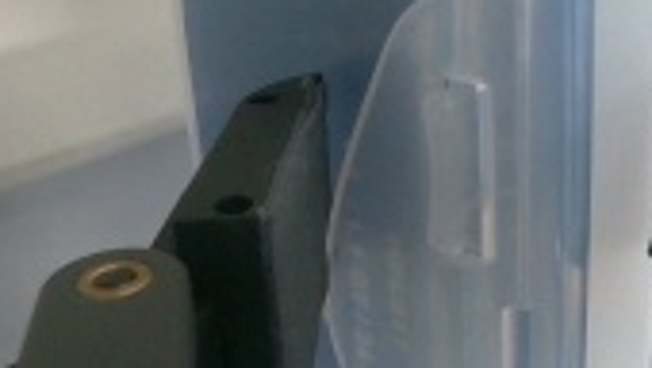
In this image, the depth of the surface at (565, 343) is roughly 10.1cm.
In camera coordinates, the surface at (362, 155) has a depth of 11.5cm.
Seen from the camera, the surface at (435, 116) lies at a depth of 10.1cm.
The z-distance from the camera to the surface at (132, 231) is 16.4cm.
